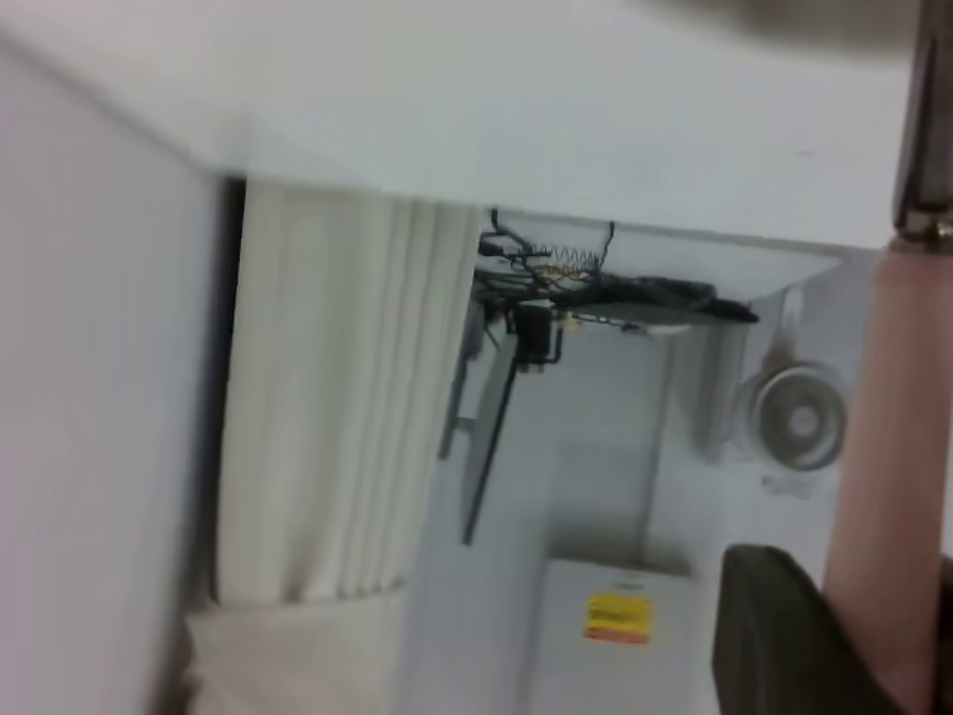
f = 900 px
Query: Where in the image do you see a yellow label, and how far from the camera (in cm)?
Result: column 614, row 620, 225 cm
Query: Where in the image do you see the pale curtain, and how far from the camera (in cm)?
Result: column 343, row 402, 67 cm
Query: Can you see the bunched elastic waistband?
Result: No
